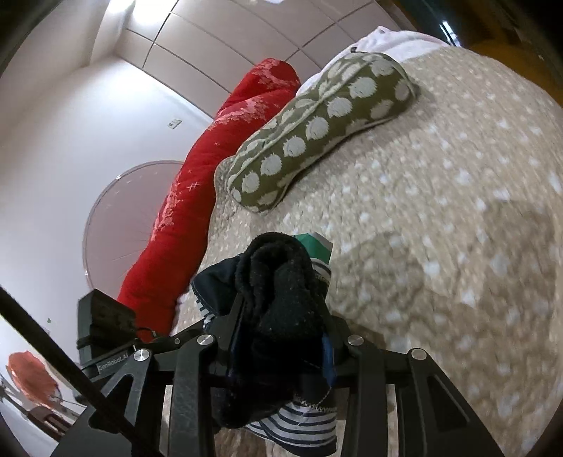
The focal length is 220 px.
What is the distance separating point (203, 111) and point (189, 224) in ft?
7.05

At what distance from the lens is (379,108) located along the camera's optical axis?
248 mm

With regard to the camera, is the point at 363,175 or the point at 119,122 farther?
the point at 119,122

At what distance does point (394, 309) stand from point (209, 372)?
0.14 metres

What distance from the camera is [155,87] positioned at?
1.68 metres

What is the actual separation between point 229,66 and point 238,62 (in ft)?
0.36

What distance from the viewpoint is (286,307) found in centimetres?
9.2

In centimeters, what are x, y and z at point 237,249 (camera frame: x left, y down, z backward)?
(8.5, 1.6, -45.5)

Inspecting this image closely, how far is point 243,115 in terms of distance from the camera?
0.73 metres

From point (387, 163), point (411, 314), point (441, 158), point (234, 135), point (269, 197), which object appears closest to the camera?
point (411, 314)

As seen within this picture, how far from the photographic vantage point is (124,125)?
4.641ft

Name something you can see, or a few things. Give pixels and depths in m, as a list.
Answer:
- red blanket (211, 158): 0.636 m
- green dotted pillow (317, 134): 0.299 m

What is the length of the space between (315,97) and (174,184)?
0.54 meters

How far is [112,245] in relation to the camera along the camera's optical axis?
118.8cm

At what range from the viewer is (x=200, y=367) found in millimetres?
59

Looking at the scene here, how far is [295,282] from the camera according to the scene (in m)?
0.10

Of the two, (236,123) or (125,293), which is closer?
(125,293)

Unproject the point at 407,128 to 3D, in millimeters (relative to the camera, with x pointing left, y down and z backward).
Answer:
(-178, -154, -225)
